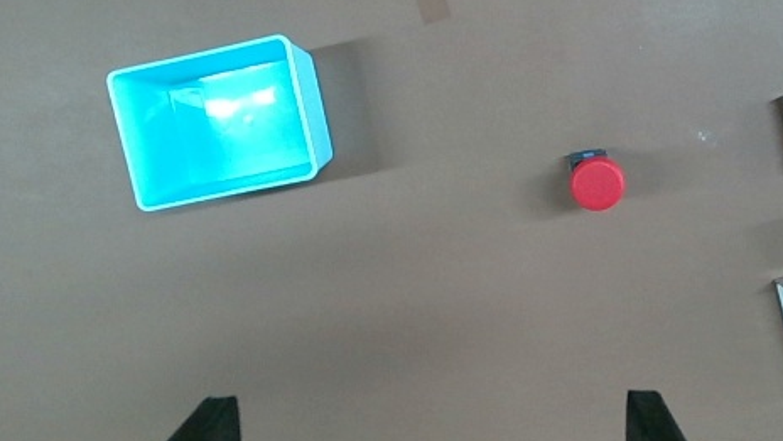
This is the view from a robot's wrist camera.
Would the red button be narrow enough to fit between fingers spread 7 centimeters apart?
Yes.

To get to the red button in this view, which way must the empty cyan box at <218, 120> slide, left or right?
Right.

